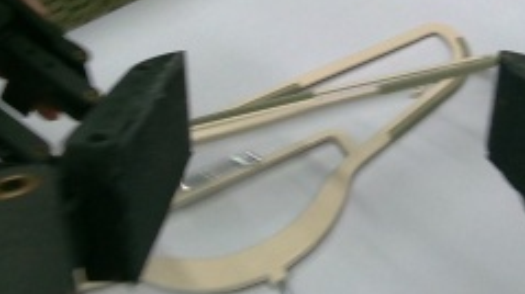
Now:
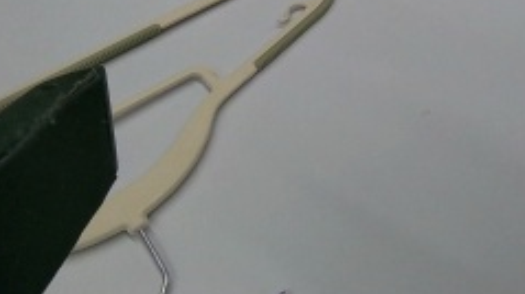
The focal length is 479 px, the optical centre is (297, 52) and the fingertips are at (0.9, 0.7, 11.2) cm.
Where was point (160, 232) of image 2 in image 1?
[297, 287]
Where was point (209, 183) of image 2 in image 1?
[341, 247]
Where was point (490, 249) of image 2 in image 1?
out of view
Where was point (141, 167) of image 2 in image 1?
[283, 222]
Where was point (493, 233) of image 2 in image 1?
out of view
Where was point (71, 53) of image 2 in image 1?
[220, 102]
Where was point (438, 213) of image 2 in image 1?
out of view
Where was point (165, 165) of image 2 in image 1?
[305, 223]
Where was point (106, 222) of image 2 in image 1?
[251, 270]
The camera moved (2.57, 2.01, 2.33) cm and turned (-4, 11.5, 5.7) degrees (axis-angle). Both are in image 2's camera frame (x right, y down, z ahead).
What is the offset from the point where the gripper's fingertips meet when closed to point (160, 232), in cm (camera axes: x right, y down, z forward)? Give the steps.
In image 1: (297, 287)
Lens distortion: small
With the camera's turn undone = (297, 287) rotated by (4, -11.5, -5.7) degrees = (223, 254)
Parallax in x = 223 - 160 = 63 px
Pixels from centre = 223 - 297 = -74 px
Depth = (focal length · move right - pixels from centre · move ahead) / parallax = (479 · 2.57 - (-74) · 2.33) / 63 = (1231.03 - (-172.42)) / 63 = 1403.45 / 63 = 22.3 cm
Right of the camera = (x - centre x) · depth / focal length = (160 - 297) · 22.3 / 479 = -6.4 cm
Down from the camera = (y - centre y) · depth / focal length = (232 - 52) · 22.3 / 479 = 8.4 cm
From the fingertips = (right, down, depth) - fingertips = (-6.4, 8.4, 22.3) - (0.9, 0.7, 11.2) = (-7.3, 7.7, 11.1) cm
If I closed now, would that point be between the fingertips? no
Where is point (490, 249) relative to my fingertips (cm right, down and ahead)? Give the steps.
In image 1: out of view, so can't triangulate
Depth ≈ 19.9 cm
Right of the camera = (x - centre x) · depth / focal length = (490 - 297) · 19.9 / 479 = 8.0 cm
Down from the camera = (y - centre y) · depth / focal length = (249 - 52) · 19.9 / 479 = 8.2 cm
From the fingertips = (right, down, depth) - fingertips = (8.0, 8.2, 19.9) - (0.9, 0.7, 11.2) = (7.1, 7.5, 8.7) cm
If I closed now, would that point be between the fingertips? no
